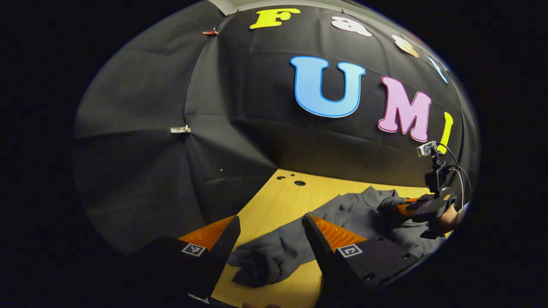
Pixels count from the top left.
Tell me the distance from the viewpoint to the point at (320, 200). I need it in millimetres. Maybe 470 millimetres.
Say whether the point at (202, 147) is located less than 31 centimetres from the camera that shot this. No.
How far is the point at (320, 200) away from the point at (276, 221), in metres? 0.212 metres or so.
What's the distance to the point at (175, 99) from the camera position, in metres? The depth is 0.447 metres.
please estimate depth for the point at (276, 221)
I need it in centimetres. The camera is 34.1 centimetres from the point at (276, 221).
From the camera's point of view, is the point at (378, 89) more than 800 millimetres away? No.
